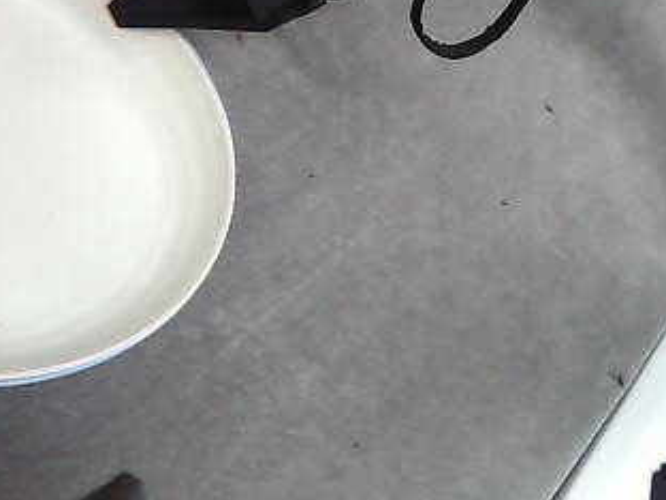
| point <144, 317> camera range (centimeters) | 35 |
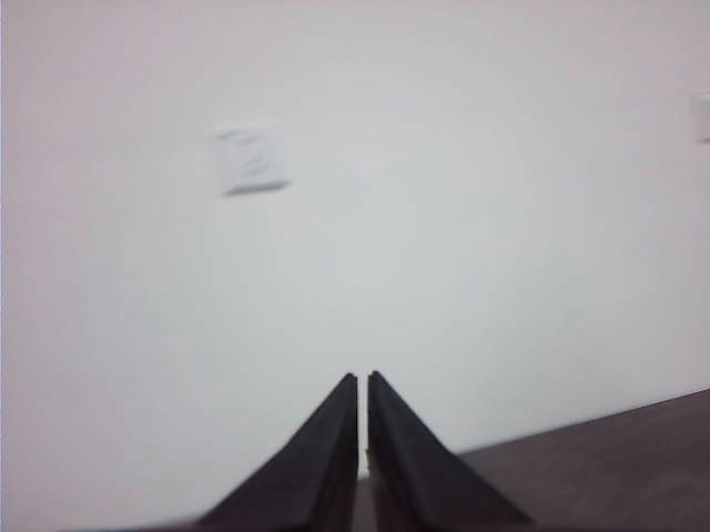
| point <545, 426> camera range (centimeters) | 84 |
